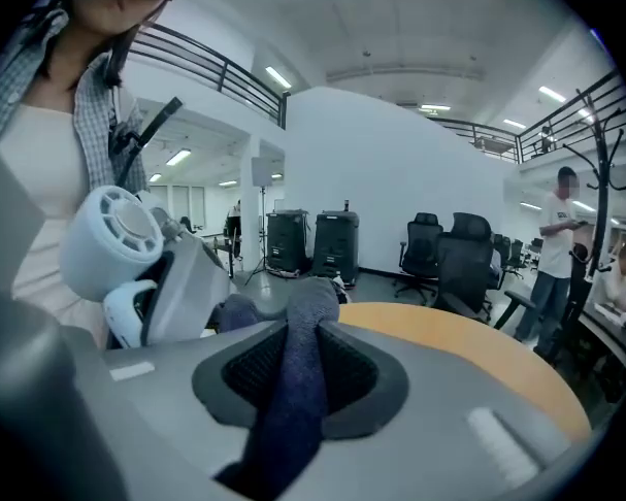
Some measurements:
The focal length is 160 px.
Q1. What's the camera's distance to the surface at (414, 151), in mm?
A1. Somewhere near 1739 mm.

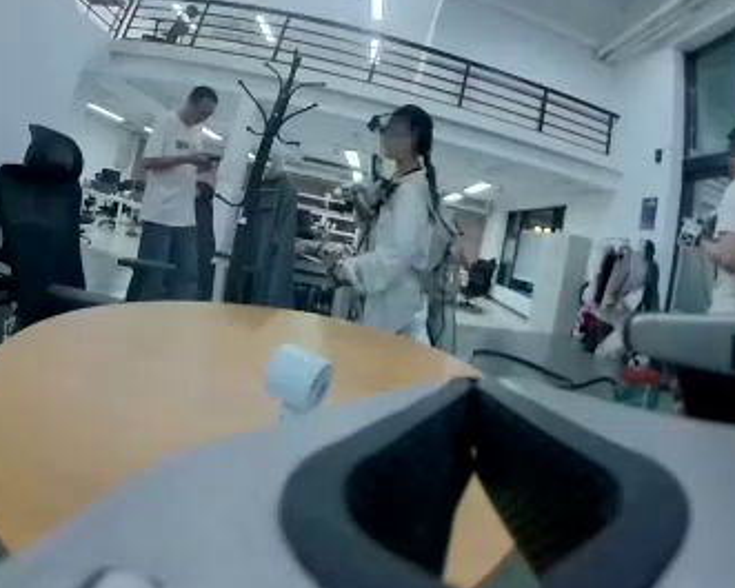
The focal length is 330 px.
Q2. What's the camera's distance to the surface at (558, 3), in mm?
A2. Somewhere near 2739 mm.

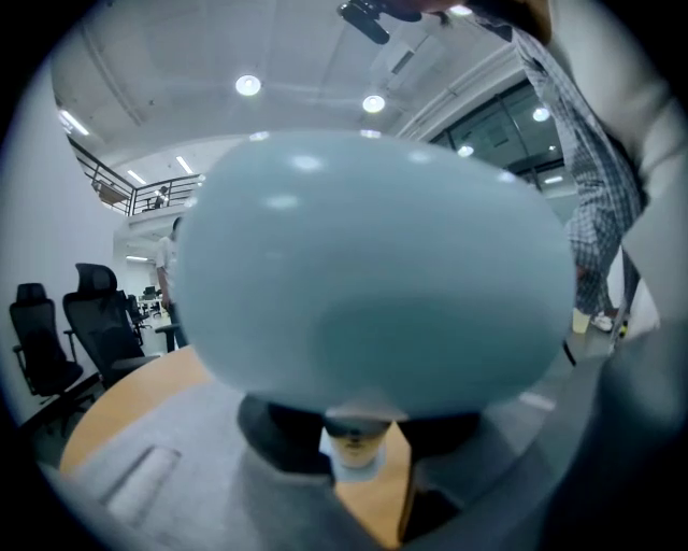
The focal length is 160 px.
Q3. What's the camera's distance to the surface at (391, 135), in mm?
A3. Somewhere near 3533 mm.

